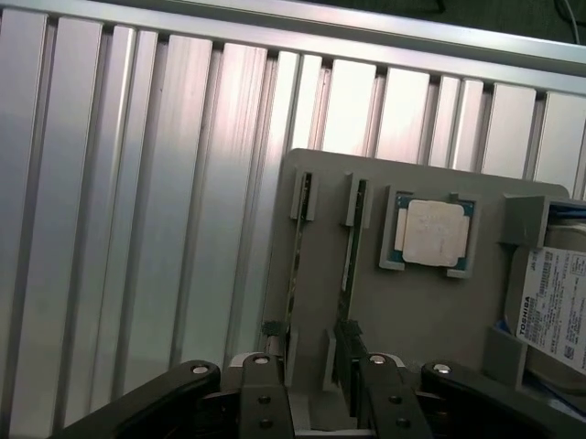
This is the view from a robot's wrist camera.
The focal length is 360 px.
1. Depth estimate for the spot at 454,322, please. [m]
0.256
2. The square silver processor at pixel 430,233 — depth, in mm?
241
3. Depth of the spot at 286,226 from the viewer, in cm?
25.6
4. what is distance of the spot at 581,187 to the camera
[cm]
26.6
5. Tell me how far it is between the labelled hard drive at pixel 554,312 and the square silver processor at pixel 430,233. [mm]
81
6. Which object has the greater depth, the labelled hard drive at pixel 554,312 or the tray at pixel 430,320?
tray
